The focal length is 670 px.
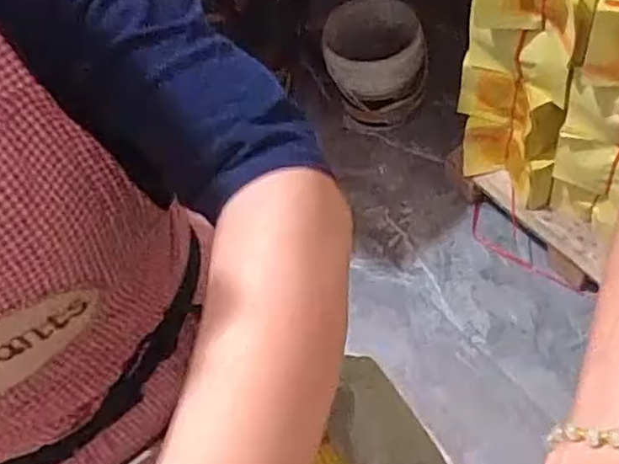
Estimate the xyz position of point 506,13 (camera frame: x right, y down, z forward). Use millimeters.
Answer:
(350, -386, 1101)

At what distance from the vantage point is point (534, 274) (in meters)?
1.458

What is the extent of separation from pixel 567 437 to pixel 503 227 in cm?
120.2

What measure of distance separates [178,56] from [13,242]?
0.138 m

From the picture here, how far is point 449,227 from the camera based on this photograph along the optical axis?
1.587 metres

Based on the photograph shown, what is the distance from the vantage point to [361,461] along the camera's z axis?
0.569 m

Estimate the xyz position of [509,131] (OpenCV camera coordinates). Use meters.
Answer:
(0.436, -0.221, 1.386)

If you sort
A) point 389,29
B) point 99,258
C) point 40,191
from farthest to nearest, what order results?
1. point 389,29
2. point 99,258
3. point 40,191

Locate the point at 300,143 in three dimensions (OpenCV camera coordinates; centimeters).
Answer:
(-0.4, -5.2, 37.4)

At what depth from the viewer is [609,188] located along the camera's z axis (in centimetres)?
121.6

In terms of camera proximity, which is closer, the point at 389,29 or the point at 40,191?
the point at 40,191

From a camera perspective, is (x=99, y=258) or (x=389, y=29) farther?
(x=389, y=29)

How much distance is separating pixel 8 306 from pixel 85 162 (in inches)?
3.65

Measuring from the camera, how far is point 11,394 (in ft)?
1.595

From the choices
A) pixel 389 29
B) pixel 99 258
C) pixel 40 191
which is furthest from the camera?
pixel 389 29

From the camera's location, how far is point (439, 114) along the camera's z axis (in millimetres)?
1688

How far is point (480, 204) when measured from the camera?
5.101 feet

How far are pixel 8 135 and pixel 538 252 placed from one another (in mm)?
1261

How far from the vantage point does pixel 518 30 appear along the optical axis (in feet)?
3.746

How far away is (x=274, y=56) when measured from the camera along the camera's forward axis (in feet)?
5.904

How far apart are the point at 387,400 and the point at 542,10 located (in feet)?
2.496

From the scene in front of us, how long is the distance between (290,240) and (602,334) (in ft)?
0.634
